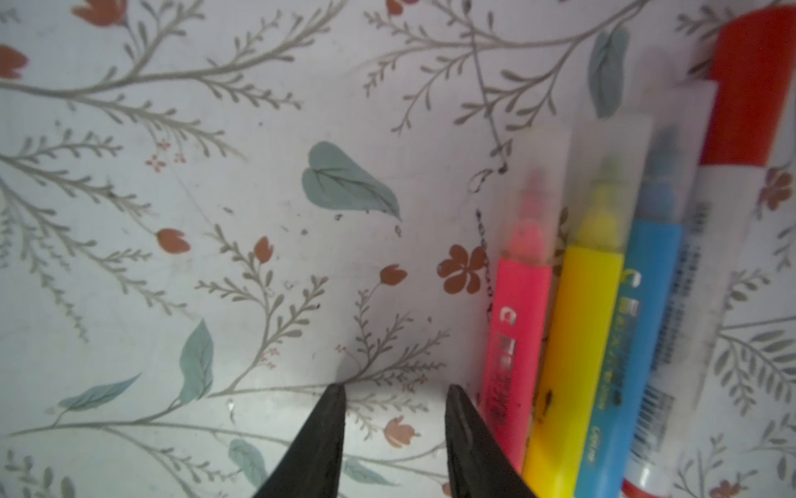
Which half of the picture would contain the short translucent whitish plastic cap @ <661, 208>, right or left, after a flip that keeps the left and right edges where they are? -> right
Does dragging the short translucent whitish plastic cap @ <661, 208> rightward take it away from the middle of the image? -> yes
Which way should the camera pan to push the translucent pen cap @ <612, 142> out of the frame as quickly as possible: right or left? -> left
